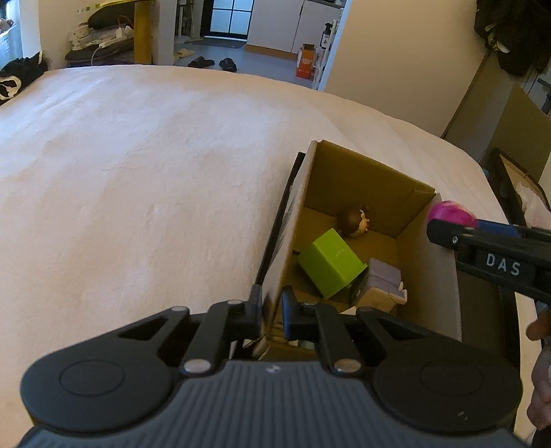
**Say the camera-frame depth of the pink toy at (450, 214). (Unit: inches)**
6.2

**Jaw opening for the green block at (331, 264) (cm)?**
4.4

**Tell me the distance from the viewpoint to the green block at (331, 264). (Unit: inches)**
8.1

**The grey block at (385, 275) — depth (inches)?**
8.4

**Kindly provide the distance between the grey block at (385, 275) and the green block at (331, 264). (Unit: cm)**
5.6

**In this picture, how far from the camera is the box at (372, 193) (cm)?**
26.1

